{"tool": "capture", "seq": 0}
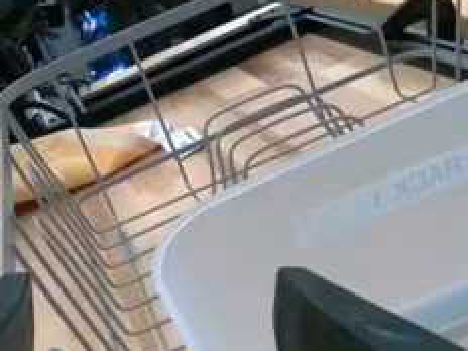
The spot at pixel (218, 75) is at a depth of 78.2 centimetres.
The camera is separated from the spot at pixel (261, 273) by 19.5 centimetres.
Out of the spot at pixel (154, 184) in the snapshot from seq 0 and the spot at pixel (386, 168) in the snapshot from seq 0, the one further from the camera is the spot at pixel (154, 184) in the snapshot from seq 0.
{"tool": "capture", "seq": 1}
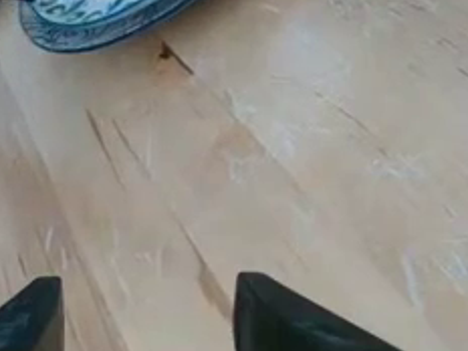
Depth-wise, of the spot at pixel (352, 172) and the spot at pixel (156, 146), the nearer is the spot at pixel (352, 172).
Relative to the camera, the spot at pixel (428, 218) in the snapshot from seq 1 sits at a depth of 20.8 centimetres.
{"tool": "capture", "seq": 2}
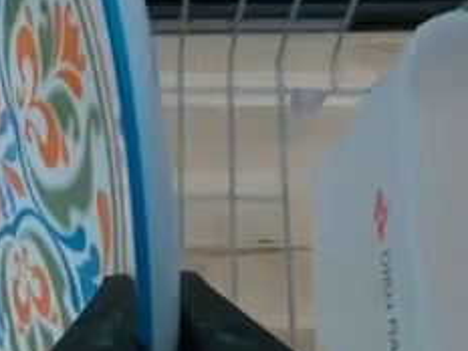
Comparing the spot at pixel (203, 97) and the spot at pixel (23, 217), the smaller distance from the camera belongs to the spot at pixel (23, 217).
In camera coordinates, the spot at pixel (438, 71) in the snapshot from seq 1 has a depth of 23.2 centimetres.
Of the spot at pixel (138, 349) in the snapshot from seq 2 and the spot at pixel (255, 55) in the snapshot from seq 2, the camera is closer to the spot at pixel (138, 349) in the snapshot from seq 2.
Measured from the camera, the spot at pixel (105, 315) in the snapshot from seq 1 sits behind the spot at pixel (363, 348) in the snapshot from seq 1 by 17.8 centimetres.
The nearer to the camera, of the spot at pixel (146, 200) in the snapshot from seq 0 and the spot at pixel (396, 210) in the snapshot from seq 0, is the spot at pixel (396, 210) in the snapshot from seq 0.
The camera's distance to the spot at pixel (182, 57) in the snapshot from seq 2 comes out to 41.0 centimetres.
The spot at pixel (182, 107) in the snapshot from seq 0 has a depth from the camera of 72.8 centimetres.
